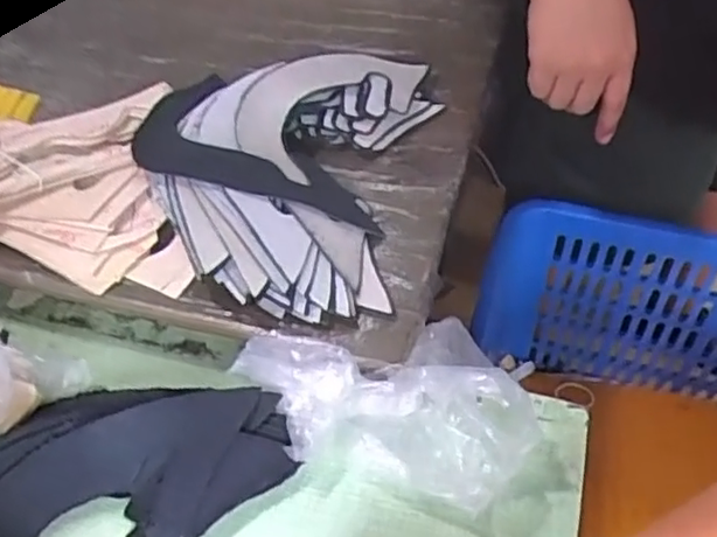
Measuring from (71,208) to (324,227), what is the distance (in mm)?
179

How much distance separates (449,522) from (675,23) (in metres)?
0.484

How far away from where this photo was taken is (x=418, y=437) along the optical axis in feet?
1.449

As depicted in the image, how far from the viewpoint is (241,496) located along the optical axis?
16.50 inches

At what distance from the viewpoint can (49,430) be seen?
1.414ft

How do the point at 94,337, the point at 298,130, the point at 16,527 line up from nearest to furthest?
the point at 16,527 < the point at 94,337 < the point at 298,130

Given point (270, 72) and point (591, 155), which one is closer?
point (270, 72)

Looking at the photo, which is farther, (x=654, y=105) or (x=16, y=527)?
(x=654, y=105)

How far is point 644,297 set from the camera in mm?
847

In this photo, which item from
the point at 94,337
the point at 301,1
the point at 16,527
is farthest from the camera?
the point at 301,1

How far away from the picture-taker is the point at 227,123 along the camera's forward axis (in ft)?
1.734

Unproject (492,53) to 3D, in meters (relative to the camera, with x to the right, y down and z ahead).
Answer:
(0.124, -0.201, 0.683)

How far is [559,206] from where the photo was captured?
78.9cm

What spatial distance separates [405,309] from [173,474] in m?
0.173

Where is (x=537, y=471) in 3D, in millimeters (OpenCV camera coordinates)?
(108, 122, 443)

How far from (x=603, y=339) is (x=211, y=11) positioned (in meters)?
0.602

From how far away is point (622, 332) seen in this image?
0.901 m

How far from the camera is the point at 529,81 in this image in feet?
2.034

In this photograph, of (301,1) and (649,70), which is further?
(301,1)

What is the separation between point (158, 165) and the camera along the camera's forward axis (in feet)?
1.644

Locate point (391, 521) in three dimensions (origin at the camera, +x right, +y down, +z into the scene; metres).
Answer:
(0.019, 0.148, 0.428)

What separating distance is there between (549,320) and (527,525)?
0.548 meters

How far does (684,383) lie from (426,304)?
594 mm
